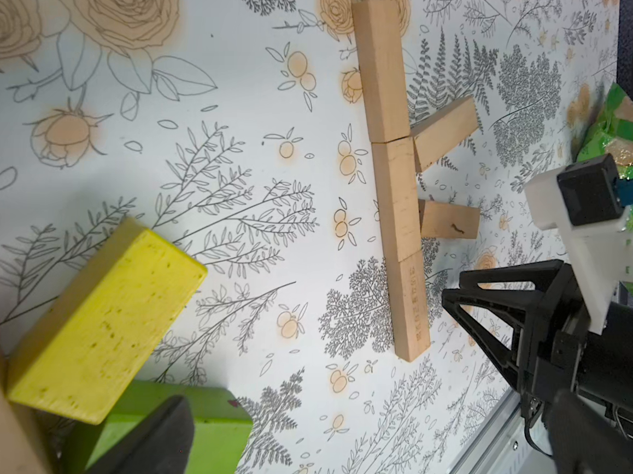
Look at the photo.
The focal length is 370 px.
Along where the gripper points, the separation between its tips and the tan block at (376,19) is 16.6 centimeters.
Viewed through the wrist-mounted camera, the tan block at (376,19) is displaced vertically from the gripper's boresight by 8.1 centimeters up.
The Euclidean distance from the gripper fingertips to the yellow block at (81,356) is 9.5 centimeters.
